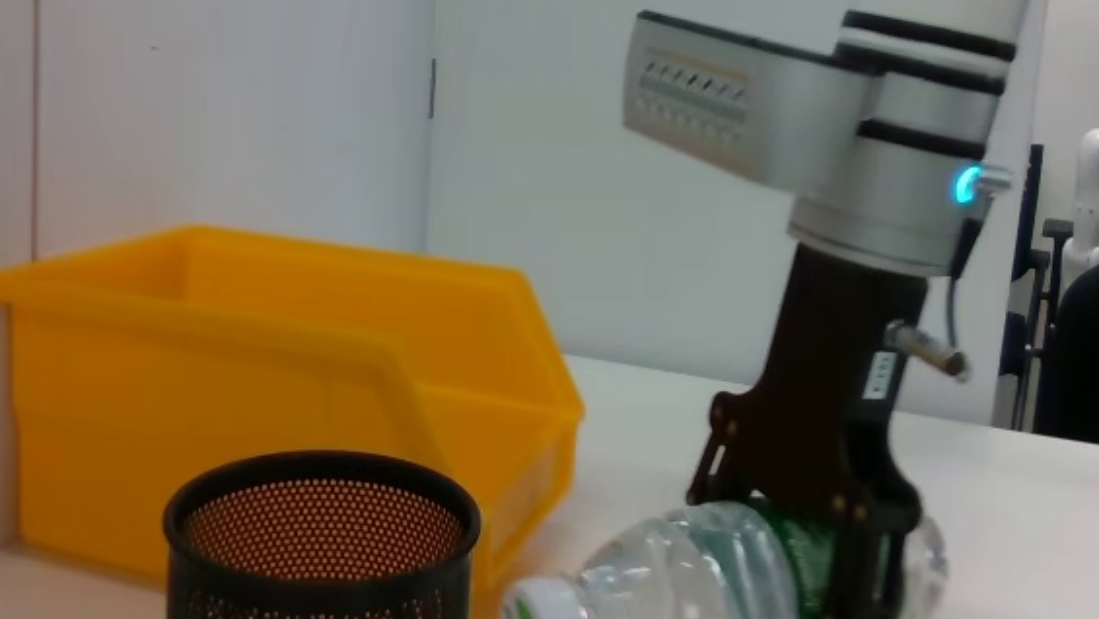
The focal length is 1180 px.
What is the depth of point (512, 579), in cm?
49.7
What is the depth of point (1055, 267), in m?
2.42
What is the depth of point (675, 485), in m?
0.61
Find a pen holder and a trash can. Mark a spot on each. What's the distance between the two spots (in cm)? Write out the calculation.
Pen holder: at (319, 559), depth: about 34.0 cm
Trash can: at (267, 384), depth: about 43.1 cm
Gap in the image plane: about 4.7 cm
Depth gap = 43.1 - 34.0 = 9.1 cm
Total distance = sqrt(gap in the image plane^2 + depth gap^2) = sqrt(4.7^2 + 9.1^2) = 10.2 cm
